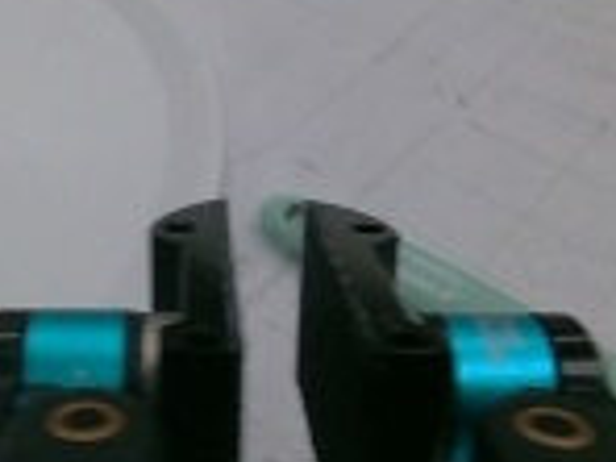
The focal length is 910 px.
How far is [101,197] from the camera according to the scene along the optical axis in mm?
189

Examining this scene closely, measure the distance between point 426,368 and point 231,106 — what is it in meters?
0.157

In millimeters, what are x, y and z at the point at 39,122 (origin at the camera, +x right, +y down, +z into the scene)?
(-62, -25, 204)

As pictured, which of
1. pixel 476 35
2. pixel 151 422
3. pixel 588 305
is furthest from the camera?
pixel 476 35

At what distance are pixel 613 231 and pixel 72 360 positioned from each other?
0.155 m

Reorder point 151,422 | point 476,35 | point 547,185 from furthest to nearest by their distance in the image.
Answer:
point 476,35 → point 547,185 → point 151,422

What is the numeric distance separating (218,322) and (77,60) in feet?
0.512

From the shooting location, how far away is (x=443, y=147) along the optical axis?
221mm

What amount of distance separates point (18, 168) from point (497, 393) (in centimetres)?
14.0

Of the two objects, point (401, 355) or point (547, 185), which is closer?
point (401, 355)

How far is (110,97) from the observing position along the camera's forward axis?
212mm

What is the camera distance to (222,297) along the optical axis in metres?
0.086

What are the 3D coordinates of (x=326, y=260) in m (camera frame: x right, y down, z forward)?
(0.002, 0.003, 0.098)

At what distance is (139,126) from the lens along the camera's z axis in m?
0.205

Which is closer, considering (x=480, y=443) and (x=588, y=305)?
(x=480, y=443)

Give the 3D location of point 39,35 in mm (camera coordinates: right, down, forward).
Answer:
(-69, -51, 226)

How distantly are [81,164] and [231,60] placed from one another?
0.061 meters

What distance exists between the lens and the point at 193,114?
21.0cm

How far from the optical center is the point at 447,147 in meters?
0.221

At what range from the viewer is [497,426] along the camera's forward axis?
7.3 cm

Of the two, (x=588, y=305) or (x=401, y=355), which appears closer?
(x=401, y=355)

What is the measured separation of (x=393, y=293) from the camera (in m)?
0.090
